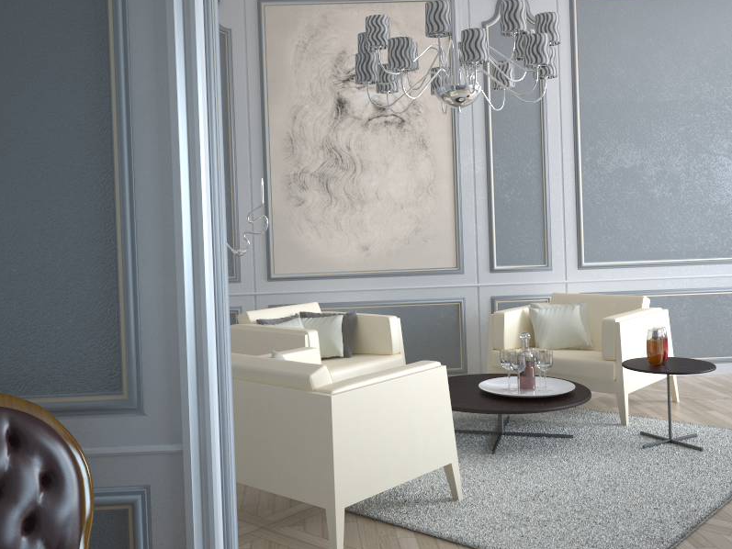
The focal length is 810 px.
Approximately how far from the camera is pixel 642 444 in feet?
13.0

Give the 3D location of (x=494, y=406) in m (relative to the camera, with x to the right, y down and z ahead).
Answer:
(0.59, 0.61, 3.83)

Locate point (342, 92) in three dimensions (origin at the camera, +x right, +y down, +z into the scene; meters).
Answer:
(-0.16, -1.19, 5.27)

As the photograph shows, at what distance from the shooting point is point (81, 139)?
1.64 metres

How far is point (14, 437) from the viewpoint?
152 centimetres

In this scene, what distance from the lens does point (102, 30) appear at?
1.63 metres

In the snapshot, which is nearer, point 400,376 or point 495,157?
point 400,376

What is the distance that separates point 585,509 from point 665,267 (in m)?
2.81

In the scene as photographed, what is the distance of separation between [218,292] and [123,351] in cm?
24

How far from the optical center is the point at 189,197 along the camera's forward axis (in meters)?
1.68

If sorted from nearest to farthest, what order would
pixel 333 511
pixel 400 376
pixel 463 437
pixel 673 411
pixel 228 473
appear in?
1. pixel 228 473
2. pixel 333 511
3. pixel 400 376
4. pixel 463 437
5. pixel 673 411

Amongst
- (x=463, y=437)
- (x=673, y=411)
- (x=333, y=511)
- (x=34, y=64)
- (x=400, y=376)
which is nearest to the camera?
(x=34, y=64)

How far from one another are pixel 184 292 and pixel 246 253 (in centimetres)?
366

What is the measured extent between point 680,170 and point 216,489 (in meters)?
4.60

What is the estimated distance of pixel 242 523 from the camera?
309cm

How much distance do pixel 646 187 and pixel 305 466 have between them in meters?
3.58

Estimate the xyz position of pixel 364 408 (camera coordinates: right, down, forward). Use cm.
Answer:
(-1, 46, 285)

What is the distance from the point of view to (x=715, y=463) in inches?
144

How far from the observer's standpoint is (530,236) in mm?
5430

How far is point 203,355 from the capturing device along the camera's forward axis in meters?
1.70

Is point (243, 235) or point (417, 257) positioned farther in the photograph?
point (417, 257)

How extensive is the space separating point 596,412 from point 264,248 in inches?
89.1

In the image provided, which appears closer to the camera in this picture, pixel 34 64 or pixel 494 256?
pixel 34 64
